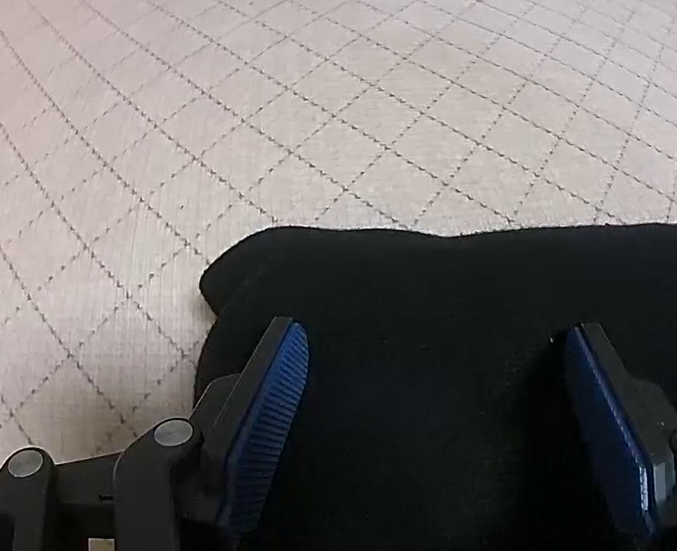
Give the depth of the surface at [584, 347] relative to the camera. Measure in cm. Round it. Reply in plain English. -> The surface at [584, 347] is at a depth of 10 centimeters.
Where along the depth axis is the surface at [38, 25], counting from the camera? Measure in cm. Round it. Reply in plain English. -> The camera depth at the surface at [38, 25] is 32 centimeters.
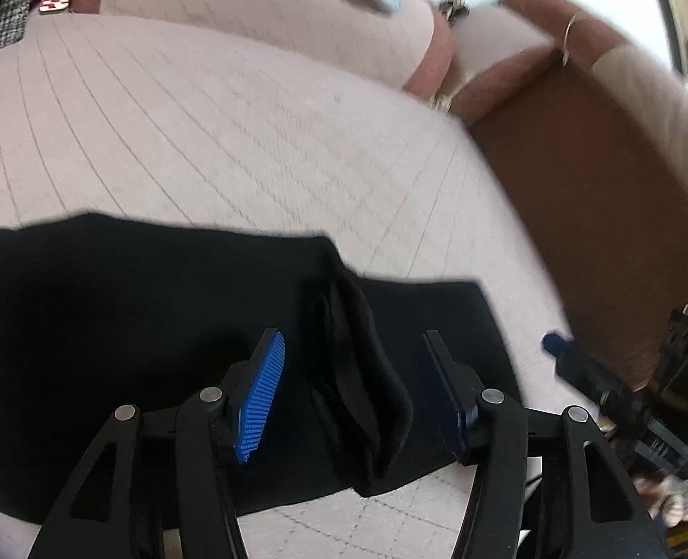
Give the depth of the surface at [203, 132] relative to the camera. Measure in cm. Round it. Reply in plain English. -> The surface at [203, 132] is at a depth of 22 centimeters.
Where along the depth axis is the surface at [127, 316], counting from the camera? Measure in cm. Round it. Reply in plain English. -> The camera depth at the surface at [127, 316] is 11 centimeters.
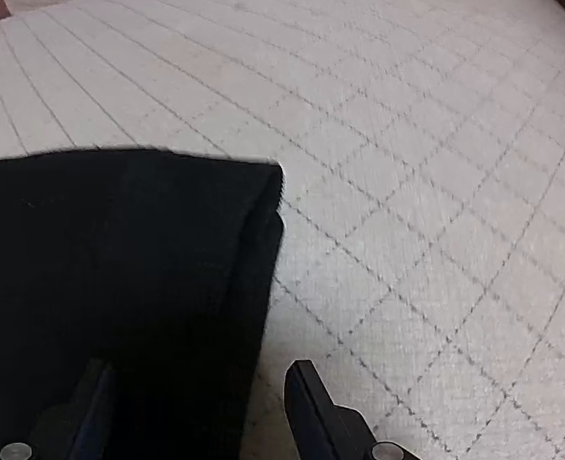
Give the depth of the surface at [283, 273] relative to the camera. Measure in cm. Round it. Reply in plain English. -> The surface at [283, 273] is at a depth of 20 centimeters.
Where along the depth axis is the surface at [76, 103], counting from the camera? Measure in cm. Round it. Reply in plain English. -> The camera depth at the surface at [76, 103] is 31 centimeters.
